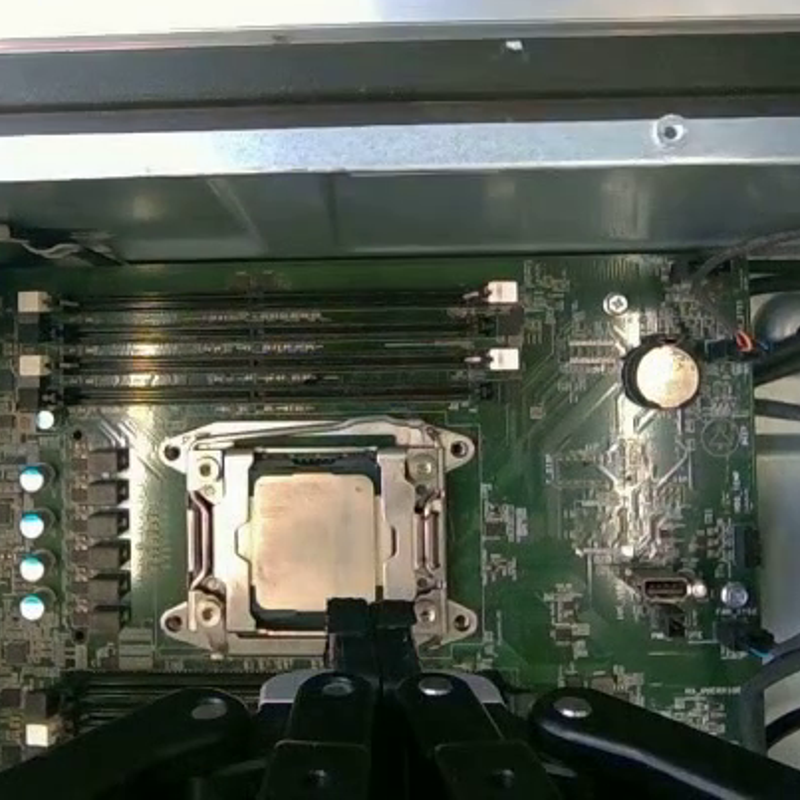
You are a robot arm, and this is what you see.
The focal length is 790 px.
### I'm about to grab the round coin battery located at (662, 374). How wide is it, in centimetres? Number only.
2.4

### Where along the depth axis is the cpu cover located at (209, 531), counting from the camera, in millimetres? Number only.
255

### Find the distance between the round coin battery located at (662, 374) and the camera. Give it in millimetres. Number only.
250

